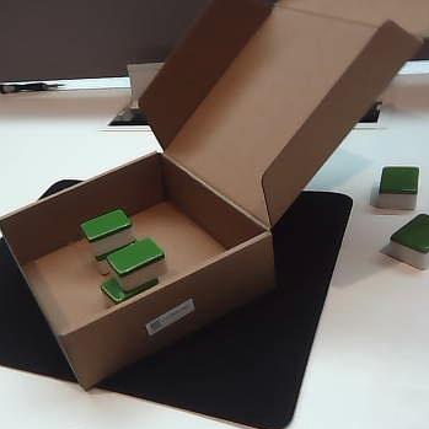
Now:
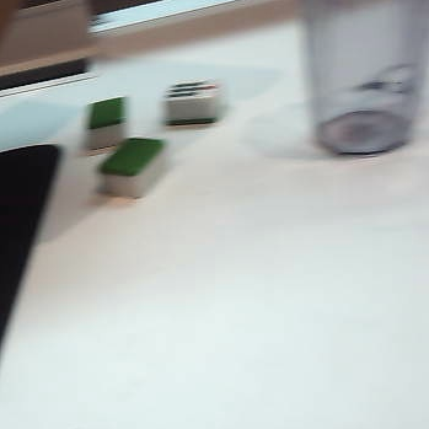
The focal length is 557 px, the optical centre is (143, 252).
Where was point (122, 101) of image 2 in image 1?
[416, 172]
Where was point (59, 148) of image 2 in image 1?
[351, 200]
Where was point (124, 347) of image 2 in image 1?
[404, 395]
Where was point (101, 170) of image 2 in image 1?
[391, 236]
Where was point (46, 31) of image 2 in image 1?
hidden
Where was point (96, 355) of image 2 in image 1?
[381, 394]
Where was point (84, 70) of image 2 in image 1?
[374, 120]
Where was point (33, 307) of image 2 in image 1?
[329, 340]
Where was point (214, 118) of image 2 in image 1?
out of view
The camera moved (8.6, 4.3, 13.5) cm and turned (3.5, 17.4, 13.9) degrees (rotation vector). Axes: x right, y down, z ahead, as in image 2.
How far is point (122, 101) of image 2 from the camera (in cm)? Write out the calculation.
In image 1: (416, 172)
Lens distortion: small
With the camera's turn undone = (416, 172) rotated by (-3.5, -17.4, -13.9) degrees = (208, 174)
Shift in x = 208 − 122 = 86 px
Pixels from centre = 208 − 143 = 65 px
Depth = (focal length × move right − pixels from centre × move ahead) ÷ shift = (557 × 8.6 − 65 × 13.5) ÷ 86 = (4790.2 − 877.5) ÷ 86 = 3912.7 ÷ 86 = 45.5 cm
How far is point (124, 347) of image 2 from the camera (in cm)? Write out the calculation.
In image 1: (404, 395)
Lens distortion: small
With the camera's turn undone = (404, 395) rotated by (-3.5, -17.4, -13.9) degrees = (249, 374)
Shift in x = 249 − 124 = 125 px
Pixels from centre = 249 − 143 = 106 px
Depth = (focal length × move right − pixels from centre × move ahead) ÷ shift = (557 × 8.6 − 106 × 13.5) ÷ 125 = (4790.2 − 1431) ÷ 125 = 3359.2 ÷ 125 = 26.9 cm
